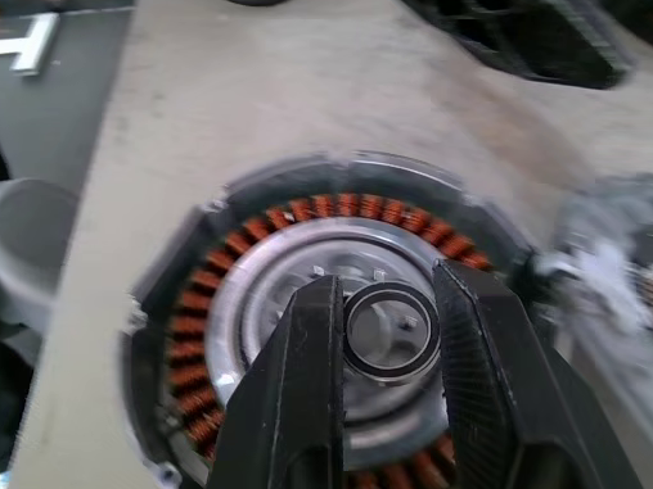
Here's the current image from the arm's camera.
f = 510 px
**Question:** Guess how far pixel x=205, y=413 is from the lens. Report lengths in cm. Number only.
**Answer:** 9.6

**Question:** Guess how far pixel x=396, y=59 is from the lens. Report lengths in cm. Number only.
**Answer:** 18.3

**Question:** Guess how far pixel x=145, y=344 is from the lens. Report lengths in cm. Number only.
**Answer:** 11.0

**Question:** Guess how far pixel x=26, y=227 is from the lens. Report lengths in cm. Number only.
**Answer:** 30.0

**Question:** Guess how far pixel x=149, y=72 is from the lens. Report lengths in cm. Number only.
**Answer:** 18.5

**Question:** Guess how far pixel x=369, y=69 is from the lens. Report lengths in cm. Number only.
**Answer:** 18.0

